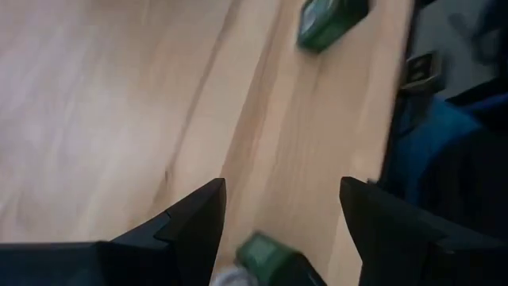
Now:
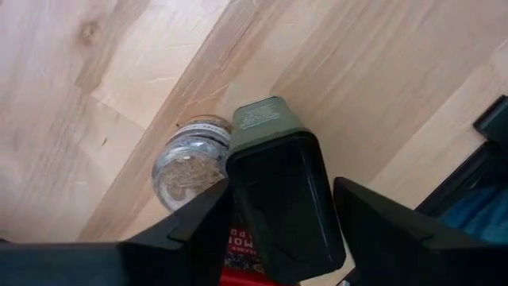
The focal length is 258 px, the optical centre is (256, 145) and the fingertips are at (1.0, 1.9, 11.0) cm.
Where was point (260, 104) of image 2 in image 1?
[255, 242]
